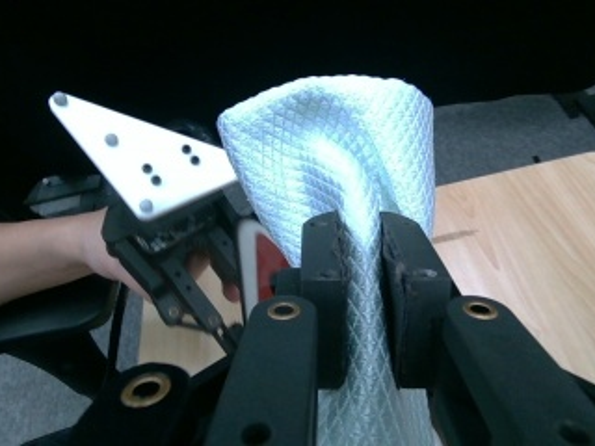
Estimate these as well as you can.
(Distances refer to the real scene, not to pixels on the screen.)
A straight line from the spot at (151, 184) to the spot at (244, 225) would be 5 centimetres long.
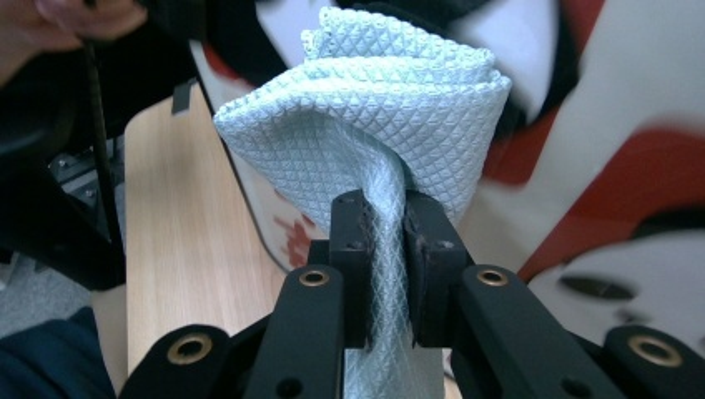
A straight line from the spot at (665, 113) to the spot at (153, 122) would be 44 centimetres long.
